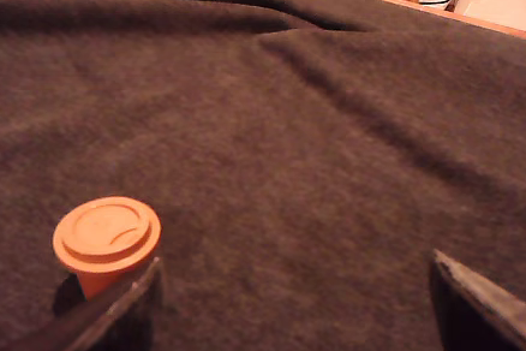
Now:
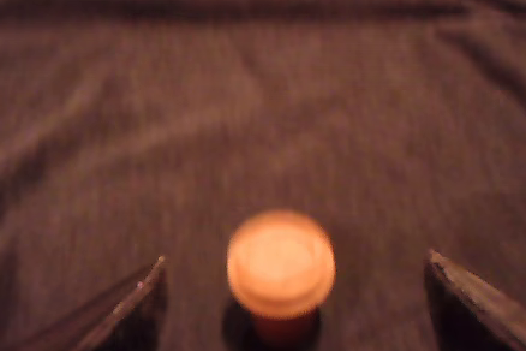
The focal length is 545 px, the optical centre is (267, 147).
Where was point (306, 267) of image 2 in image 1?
[133, 229]
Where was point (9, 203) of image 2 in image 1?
out of view
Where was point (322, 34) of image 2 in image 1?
[155, 43]
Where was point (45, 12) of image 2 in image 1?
out of view
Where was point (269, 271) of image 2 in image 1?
[96, 235]
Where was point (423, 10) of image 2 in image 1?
[247, 23]
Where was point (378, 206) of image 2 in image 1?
[208, 186]
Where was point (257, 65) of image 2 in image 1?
[90, 70]
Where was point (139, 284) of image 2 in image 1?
on the gripper
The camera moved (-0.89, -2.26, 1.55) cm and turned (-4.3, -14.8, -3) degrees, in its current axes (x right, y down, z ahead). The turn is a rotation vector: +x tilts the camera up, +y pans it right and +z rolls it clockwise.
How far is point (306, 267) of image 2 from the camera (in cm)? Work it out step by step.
In image 1: (133, 229)
Lens distortion: small
Without the rotation = (133, 229) rotated by (4.3, 14.8, 3) degrees = (274, 182)
Disparity in y = 182 − 267 = -85 px
Pixels from centre = 182 − 147 = 35 px
Depth = (focal length × move down − pixels from centre × move ahead) / disparity = (545 × (-2.26) − 35 × 1.55) / (-85) = (-1231.7 − 54.25) / (-85) = -1285.95 / (-85) = 15.1 cm
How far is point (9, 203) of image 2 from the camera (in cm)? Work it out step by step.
In image 1: out of view, so can't triangulate
Depth by eye ≈ 21.4 cm
